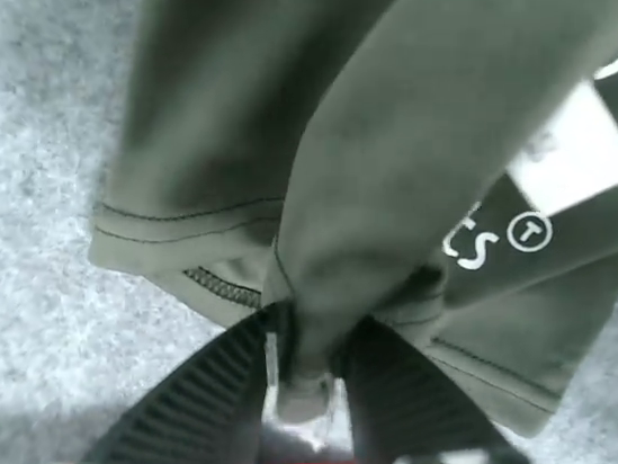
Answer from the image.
[request] distance from camera to point <500, 240>?
[reply] 0.150 m.
[request] Please identify which of point <86, 256> and point <176, 179> is nearest the camera.
[reply] Point <176, 179>.
[request] distance from point <182, 240> to point <5, 95>?
[reply] 0.063 m.
[request] Estimate how far from the lens point <5, 95> is.
[reply] 0.144 m.
[request] How much distance separates the camera from point <172, 0>?
[reply] 0.124 m.
[request] Which is closer to where the photo was taken from, point <367, 335> or point <182, 240>?
[reply] Point <367, 335>.
[request] Judging from the image, how far is point <500, 240> from point <176, 179>?
[reply] 0.095 m.
[request] Determine the distance from point <172, 0> to point <86, 256>.
[reply] 0.085 m.
